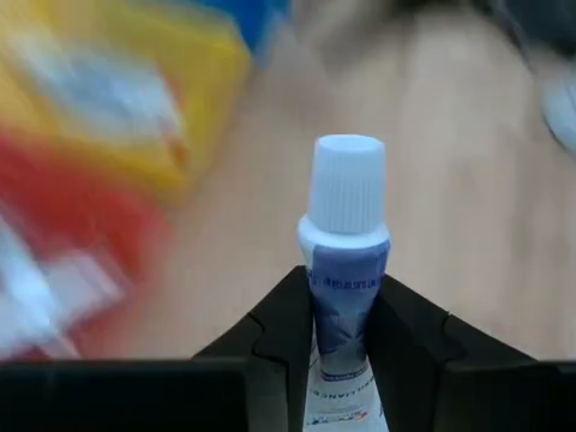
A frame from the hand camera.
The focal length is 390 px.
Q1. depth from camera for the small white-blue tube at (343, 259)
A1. Approx. 8.1 cm.

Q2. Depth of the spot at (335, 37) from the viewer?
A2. Approx. 33.3 cm.

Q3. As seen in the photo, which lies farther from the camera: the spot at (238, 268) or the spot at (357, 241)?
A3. The spot at (238, 268).

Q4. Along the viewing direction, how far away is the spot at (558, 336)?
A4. Approx. 27.0 cm.

